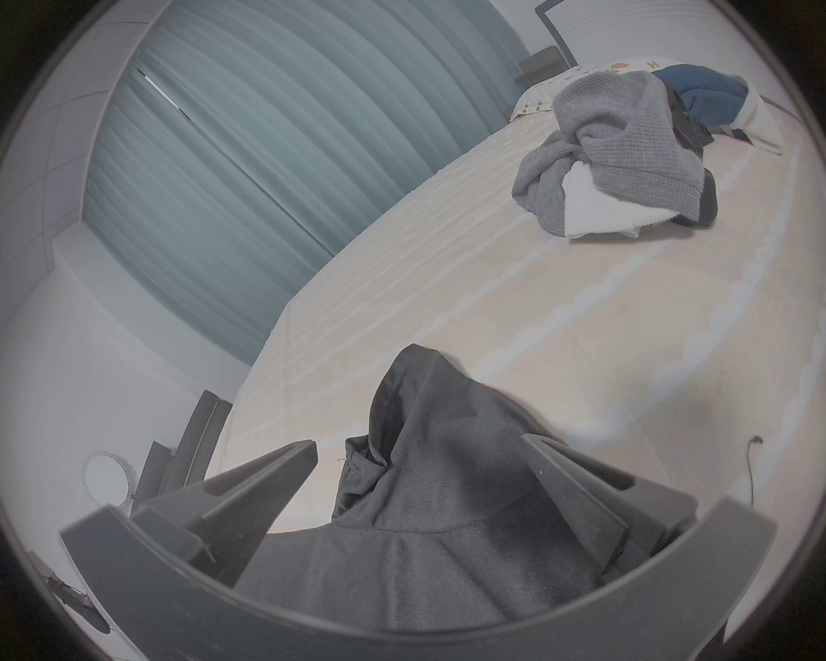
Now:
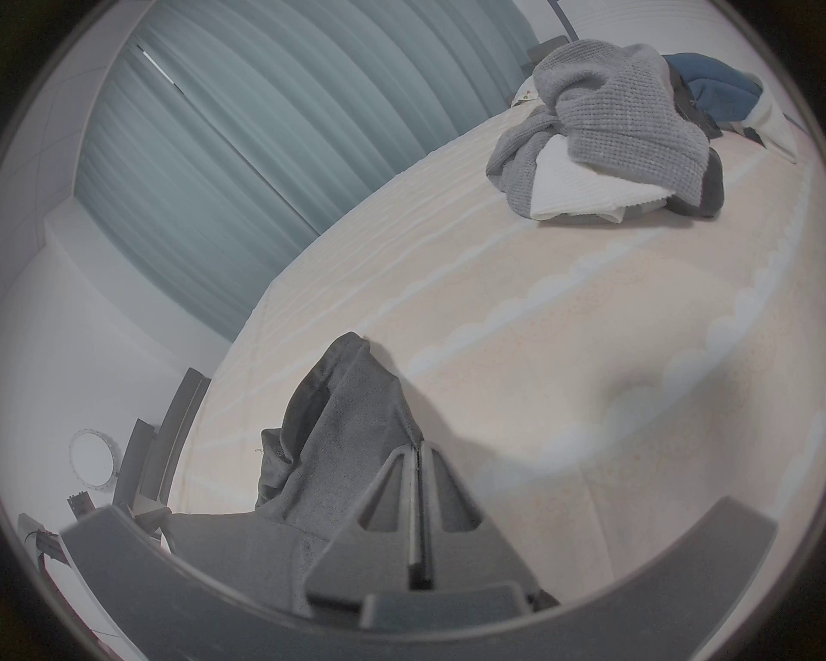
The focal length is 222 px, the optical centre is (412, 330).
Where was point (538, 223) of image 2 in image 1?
[570, 241]
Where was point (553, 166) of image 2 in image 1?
[581, 193]
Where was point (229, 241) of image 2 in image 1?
[242, 265]
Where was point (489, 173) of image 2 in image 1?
[515, 194]
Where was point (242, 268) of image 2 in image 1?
[256, 290]
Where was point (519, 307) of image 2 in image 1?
[569, 312]
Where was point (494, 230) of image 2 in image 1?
[531, 247]
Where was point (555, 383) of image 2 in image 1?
[608, 366]
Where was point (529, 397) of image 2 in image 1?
[591, 379]
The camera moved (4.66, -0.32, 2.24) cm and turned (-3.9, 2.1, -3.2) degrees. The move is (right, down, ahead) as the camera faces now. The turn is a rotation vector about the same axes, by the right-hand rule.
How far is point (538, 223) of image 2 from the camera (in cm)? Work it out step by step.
Match in image 1: (570, 241)
Lens distortion: too large to triangulate
Depth by eye ≈ 15.0 cm
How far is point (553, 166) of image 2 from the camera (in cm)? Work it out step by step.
Match in image 1: (581, 193)
Lens distortion: too large to triangulate
Depth by eye ≈ 11.7 cm
